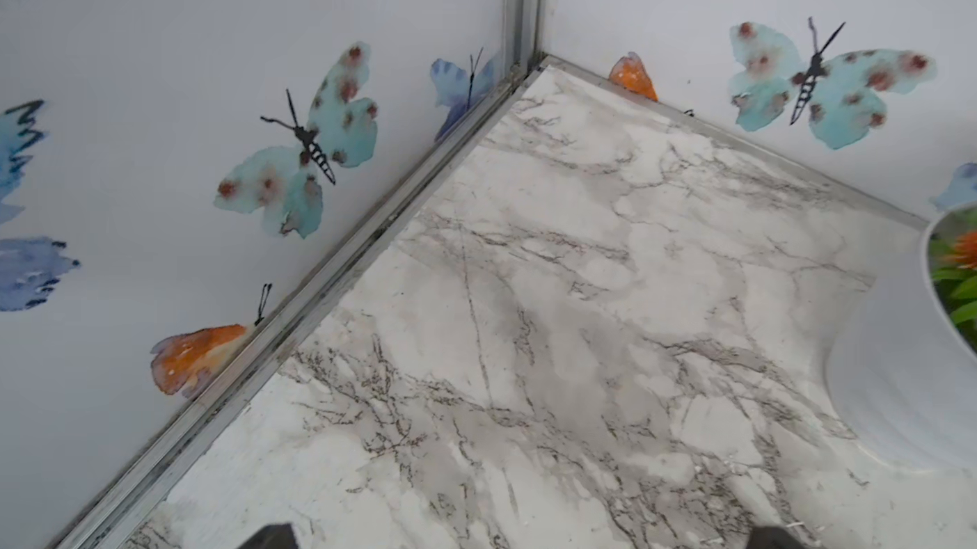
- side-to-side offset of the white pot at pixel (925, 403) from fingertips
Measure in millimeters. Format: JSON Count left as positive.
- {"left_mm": -210}
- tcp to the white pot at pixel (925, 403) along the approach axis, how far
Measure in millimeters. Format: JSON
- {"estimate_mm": 126}
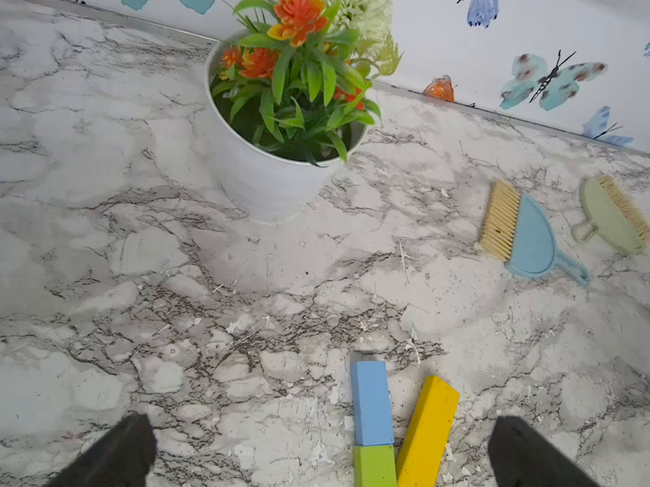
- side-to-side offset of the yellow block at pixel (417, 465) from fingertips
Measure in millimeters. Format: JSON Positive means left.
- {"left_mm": -80}
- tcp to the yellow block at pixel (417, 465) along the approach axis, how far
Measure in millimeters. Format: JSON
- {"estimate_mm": 113}
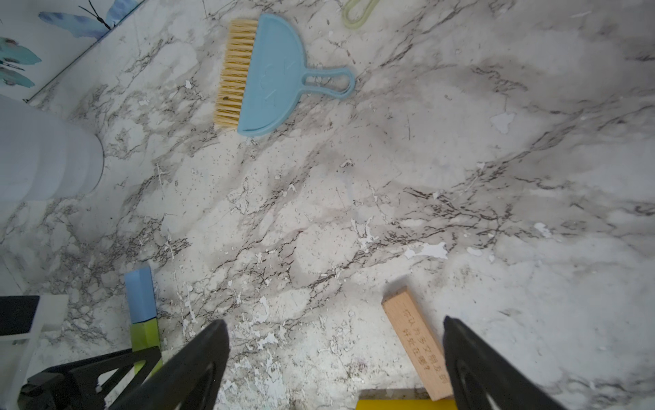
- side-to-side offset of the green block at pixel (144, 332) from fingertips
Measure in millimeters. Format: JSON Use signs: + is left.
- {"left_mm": 228}
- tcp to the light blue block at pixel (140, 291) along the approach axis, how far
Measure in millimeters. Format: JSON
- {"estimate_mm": 145}
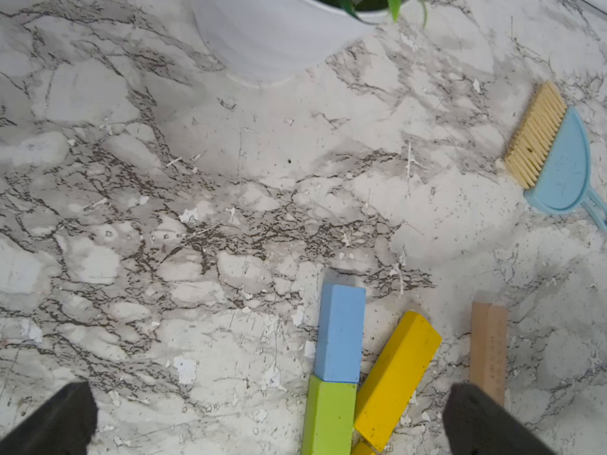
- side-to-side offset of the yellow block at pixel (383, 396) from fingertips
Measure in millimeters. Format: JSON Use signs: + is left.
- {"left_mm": -83}
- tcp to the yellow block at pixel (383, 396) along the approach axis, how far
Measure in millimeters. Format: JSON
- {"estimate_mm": 108}
